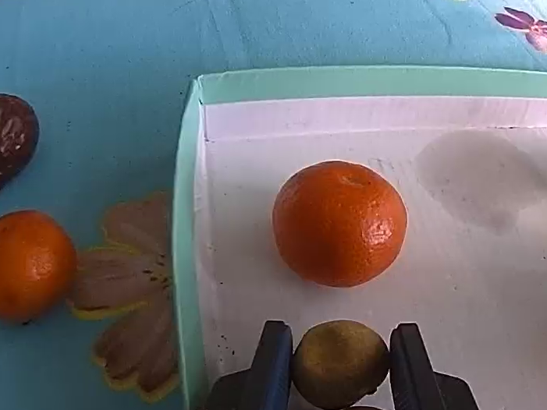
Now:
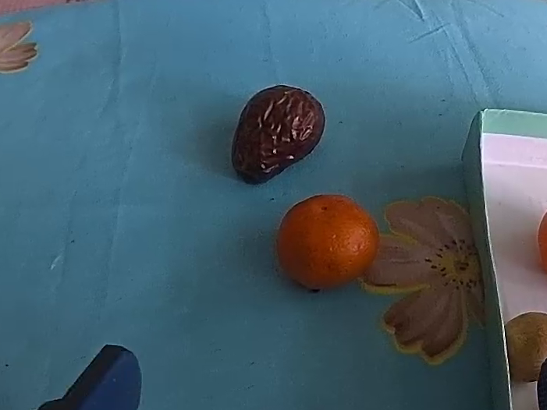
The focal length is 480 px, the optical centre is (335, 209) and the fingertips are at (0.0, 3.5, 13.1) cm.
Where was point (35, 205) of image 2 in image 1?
out of view
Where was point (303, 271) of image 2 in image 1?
out of view
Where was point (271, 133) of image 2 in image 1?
out of view
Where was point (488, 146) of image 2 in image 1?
[219, 120]
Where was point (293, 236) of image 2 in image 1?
out of view
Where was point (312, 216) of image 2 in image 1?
out of view
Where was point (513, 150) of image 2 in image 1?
[260, 118]
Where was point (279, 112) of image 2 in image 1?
out of view
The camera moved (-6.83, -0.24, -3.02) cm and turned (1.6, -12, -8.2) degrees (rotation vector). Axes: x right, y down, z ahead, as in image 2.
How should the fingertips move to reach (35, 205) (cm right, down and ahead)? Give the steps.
In image 1: out of view, so can't triangulate
Estimated depth ≈ 18.5 cm
Right of the camera ≈ -13.4 cm
Down from the camera ≈ -0.2 cm
Offset = (right, down, depth) − fingertips = (-13.4, -0.2, 18.5) − (0.0, 3.5, 13.1) = (-13.4, -3.7, 5.4) cm
Between the fingers? no
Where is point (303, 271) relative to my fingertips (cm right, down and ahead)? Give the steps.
In image 1: out of view, so can't triangulate
Estimated depth ≈ 16.2 cm
Right of the camera = (x − centre x) × depth / focal length = (303 − 335) × 16.2 / 480 = -1.1 cm
Down from the camera = (y − centre y) × depth / focal length = (271 − 209) × 16.2 / 480 = 2.1 cm
Offset = (right, down, depth) − fingertips = (-1.1, 2.1, 16.2) − (0.0, 3.5, 13.1) = (-1.1, -1.4, 3.1) cm
Between the fingers? no
